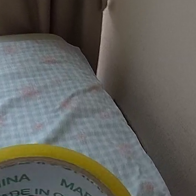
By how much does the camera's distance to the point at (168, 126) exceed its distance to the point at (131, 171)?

181 mm

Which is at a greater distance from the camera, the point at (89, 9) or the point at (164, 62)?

The point at (89, 9)

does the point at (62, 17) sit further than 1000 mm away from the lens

No

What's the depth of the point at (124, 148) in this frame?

455 mm

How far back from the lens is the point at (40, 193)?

100 mm

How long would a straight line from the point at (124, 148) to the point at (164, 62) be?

269 mm

